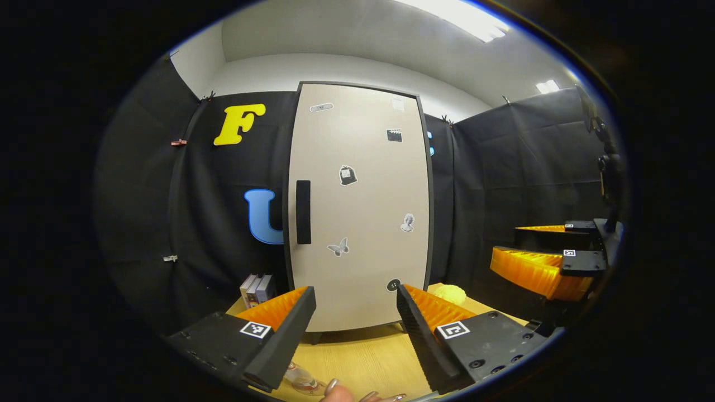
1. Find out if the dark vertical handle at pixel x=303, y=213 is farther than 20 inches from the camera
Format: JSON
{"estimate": false}
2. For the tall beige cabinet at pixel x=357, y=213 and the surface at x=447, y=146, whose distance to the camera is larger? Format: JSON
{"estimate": "surface at x=447, y=146"}
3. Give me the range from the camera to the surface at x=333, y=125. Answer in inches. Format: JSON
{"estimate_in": 16.5}
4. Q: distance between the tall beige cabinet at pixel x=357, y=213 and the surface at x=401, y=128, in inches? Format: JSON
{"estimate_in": 11.6}
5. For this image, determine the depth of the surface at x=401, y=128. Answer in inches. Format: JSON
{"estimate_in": 17.8}
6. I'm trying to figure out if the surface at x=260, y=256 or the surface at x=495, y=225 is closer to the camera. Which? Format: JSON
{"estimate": "surface at x=260, y=256"}
